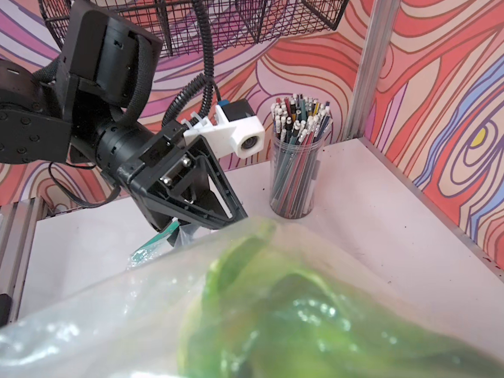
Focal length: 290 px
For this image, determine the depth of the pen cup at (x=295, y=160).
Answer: ~17.7 inches
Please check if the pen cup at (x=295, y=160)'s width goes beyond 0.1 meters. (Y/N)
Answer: N
